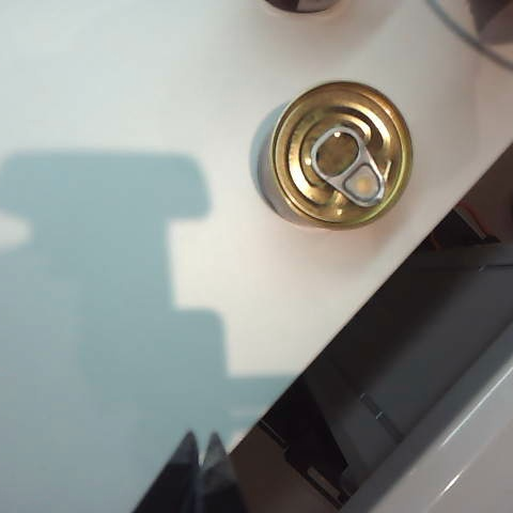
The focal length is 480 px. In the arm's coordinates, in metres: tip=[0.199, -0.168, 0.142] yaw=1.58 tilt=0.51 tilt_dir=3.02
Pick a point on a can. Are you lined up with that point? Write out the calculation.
Can: at (336, 162)
Where the gripper would land: (206, 343)
Gap right in the picture ≈ 0.048 m
Gap up in the picture ≈ 0.075 m
Picture right, in the arm's axes = (cos(yaw), sin(yaw)) = (cos(1.58), sin(1.58)) = (-0.009, 1.000)
Picture up, in the arm's axes = (-sin(yaw), cos(yaw)) = (-1.000, -0.009)
Move = gap right × picture right + gap up × picture up = 0.048 × (-0.009, 1.000) + 0.075 × (-1.000, -0.009) = (-0.075, 0.047) m
Target = tip + move = (0.199, -0.168) + (-0.075, 0.047) = (0.124, -0.121) m
Length of the move = √((-0.075)² + 0.047²) = 0.089 m
Lined up (within 0.02 m)? 0.089 ≥ 0.02, so no
